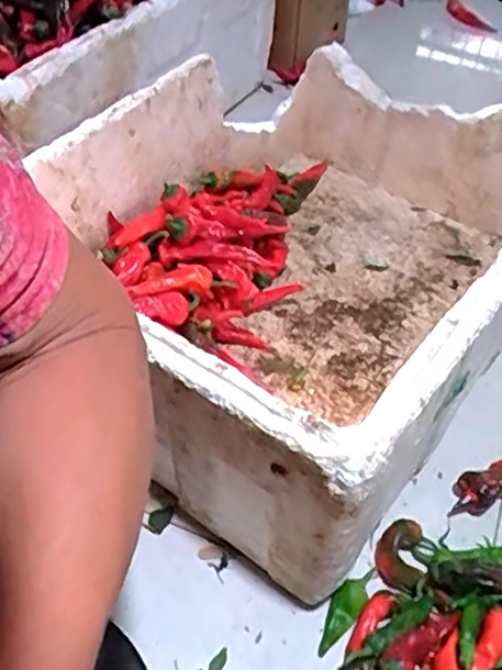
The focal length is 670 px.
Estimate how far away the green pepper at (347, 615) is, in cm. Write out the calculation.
Opposite edges: (372, 567), (321, 657)
Physical size ≈ 9.3 cm
Apparent size = √((372 − 321)² + (657 − 567)²) = 103 px
Distance = focal length × physical size ÷ apparent size = 670 × 9.3 ÷ 103 = 60.5 cm
